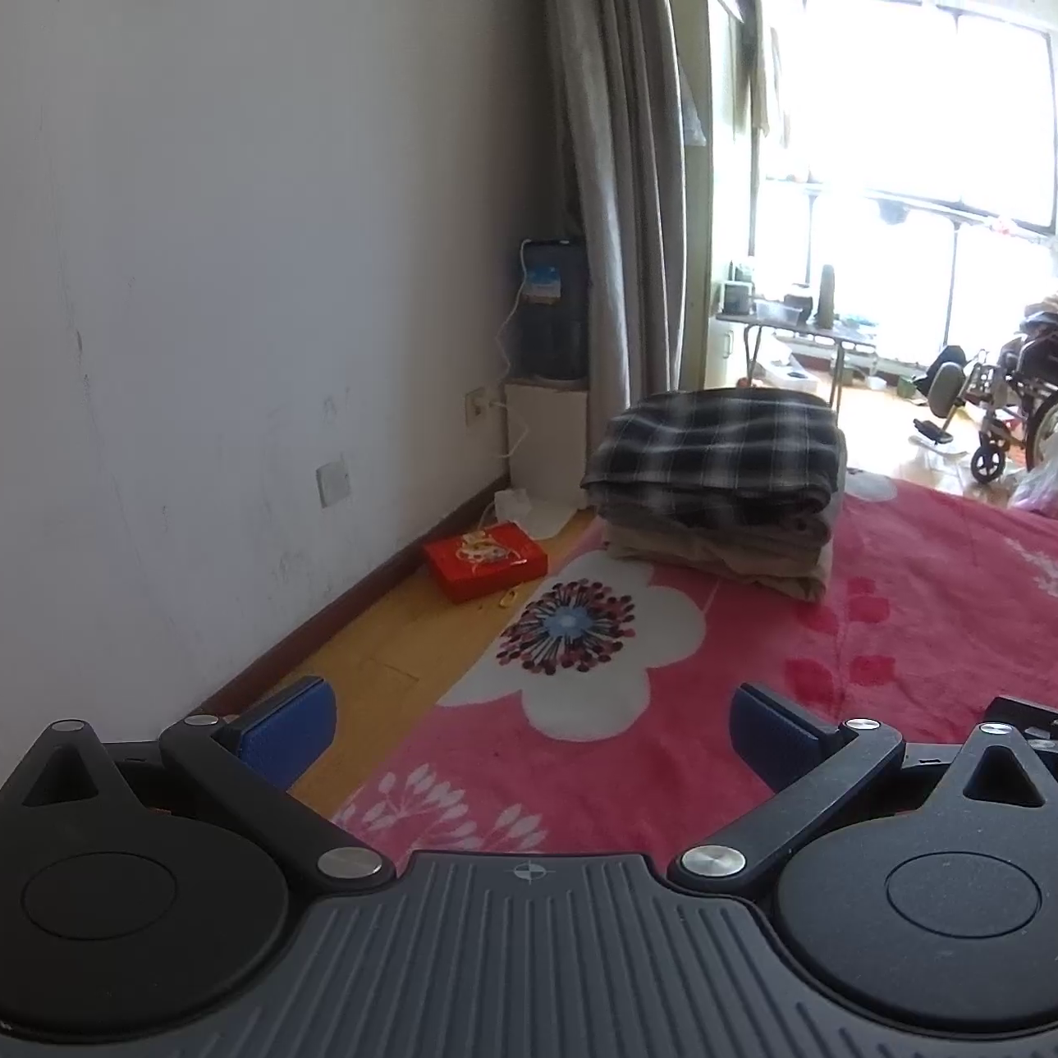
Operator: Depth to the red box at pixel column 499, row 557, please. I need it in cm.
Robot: 139.3 cm
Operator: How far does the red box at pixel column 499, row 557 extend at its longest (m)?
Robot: 0.253 m
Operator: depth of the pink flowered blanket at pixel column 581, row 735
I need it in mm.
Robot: 408 mm
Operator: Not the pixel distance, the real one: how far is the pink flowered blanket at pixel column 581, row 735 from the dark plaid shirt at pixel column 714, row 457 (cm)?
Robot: 28.5 cm
